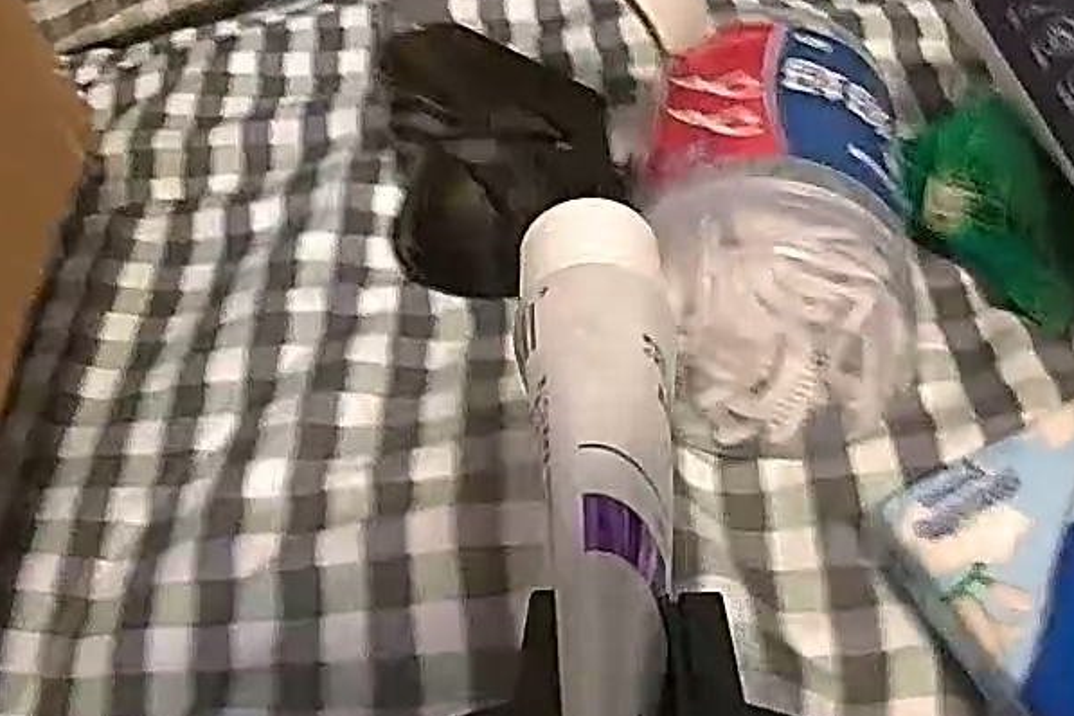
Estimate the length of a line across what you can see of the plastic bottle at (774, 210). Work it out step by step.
Real size ≈ 9.2 cm
Edge pixels: (747, 18), (805, 426)
Size in the image = √((805 − 747)² + (426 − 18)²) = 412 px
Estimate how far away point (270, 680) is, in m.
0.199
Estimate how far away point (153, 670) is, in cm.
20.2
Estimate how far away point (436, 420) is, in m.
0.241
